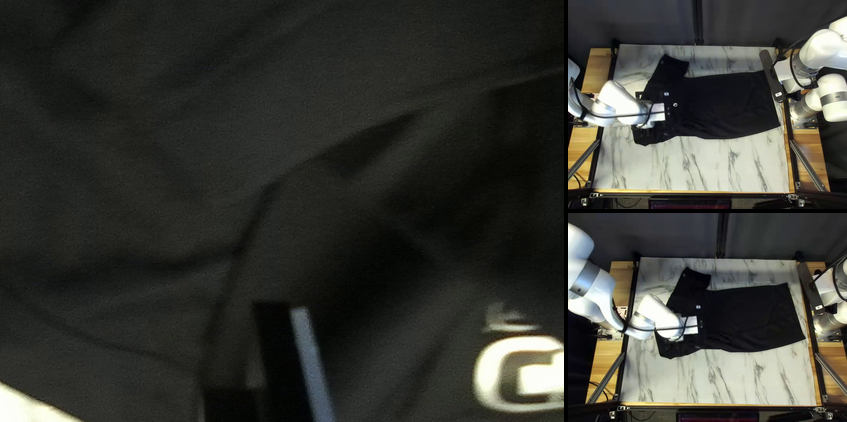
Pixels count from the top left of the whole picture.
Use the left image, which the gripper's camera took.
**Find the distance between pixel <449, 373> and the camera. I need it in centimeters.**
26.1

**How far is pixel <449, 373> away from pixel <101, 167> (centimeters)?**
10.5

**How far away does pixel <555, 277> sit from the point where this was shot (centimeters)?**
24.1

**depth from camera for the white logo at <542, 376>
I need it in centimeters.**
25.9

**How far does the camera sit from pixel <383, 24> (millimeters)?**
238

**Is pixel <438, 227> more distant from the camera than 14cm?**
Yes

